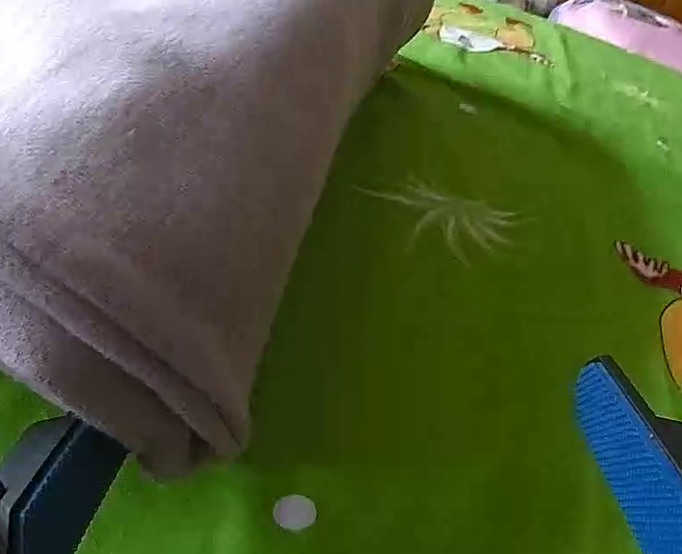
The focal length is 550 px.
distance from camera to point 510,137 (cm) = 26
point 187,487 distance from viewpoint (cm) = 11
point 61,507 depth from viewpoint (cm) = 8
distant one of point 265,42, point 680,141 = point 680,141
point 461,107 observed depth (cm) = 27
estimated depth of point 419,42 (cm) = 34
